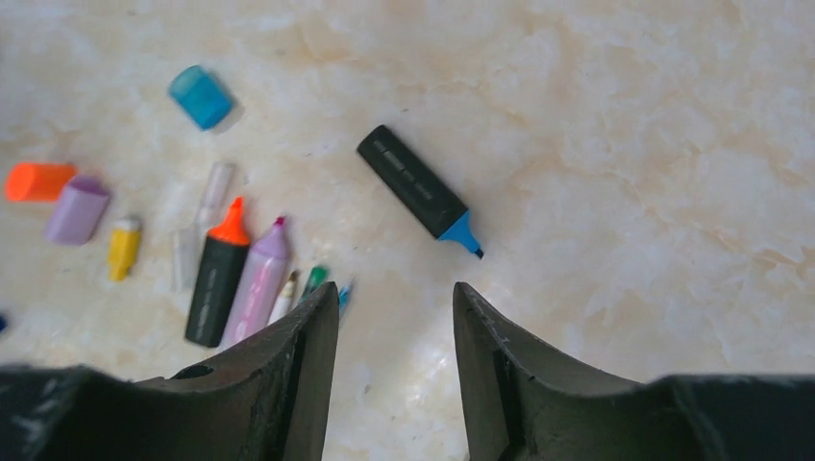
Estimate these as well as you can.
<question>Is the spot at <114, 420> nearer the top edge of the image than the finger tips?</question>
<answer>no</answer>
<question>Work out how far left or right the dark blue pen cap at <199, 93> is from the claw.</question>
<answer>left 12.3 centimetres</answer>
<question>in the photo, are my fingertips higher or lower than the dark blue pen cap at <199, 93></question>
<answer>lower</answer>
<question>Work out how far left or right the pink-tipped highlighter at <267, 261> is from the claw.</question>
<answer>left 8.2 centimetres</answer>
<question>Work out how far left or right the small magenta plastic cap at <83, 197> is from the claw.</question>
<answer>left 19.9 centimetres</answer>
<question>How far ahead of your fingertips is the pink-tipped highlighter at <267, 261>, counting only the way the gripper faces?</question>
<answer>7.2 centimetres</answer>
